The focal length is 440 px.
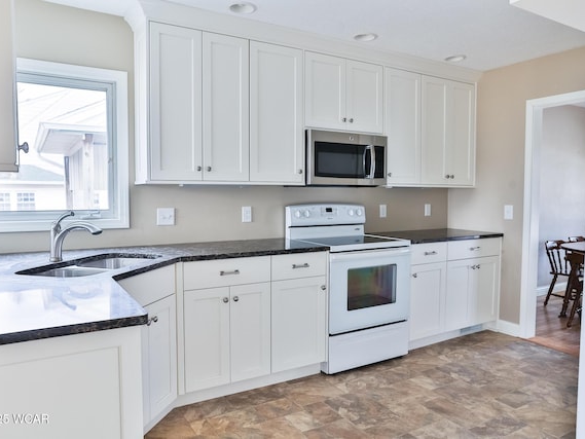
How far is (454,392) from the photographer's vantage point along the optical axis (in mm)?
2775

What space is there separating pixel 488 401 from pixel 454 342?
107 centimetres

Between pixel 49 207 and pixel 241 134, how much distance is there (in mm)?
1269

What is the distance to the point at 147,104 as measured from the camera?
2.63 metres

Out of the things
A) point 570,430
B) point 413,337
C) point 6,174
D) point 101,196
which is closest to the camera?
point 6,174

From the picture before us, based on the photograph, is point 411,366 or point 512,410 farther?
point 411,366

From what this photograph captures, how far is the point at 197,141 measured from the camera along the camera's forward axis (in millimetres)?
2767

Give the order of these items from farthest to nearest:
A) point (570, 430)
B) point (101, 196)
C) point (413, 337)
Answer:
point (413, 337), point (101, 196), point (570, 430)

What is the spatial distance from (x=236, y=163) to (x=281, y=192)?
1.95 ft

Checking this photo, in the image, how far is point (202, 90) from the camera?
2763mm

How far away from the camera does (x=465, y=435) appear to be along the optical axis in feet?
7.49

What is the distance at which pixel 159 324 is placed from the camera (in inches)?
91.6

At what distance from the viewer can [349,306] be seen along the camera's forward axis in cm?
304

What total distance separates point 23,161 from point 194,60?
120 cm

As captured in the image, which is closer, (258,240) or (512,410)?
(512,410)

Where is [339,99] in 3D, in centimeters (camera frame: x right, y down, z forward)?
(36, -91, 328)

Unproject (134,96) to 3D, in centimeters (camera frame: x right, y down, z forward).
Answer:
(-103, -80, 287)

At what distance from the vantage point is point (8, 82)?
1.40 metres

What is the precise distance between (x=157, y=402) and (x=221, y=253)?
34.0 inches

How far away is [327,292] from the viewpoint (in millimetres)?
2949

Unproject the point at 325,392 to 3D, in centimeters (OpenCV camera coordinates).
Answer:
(21, 110, 277)

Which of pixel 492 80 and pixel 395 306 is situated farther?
pixel 492 80

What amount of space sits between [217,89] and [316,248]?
3.97ft
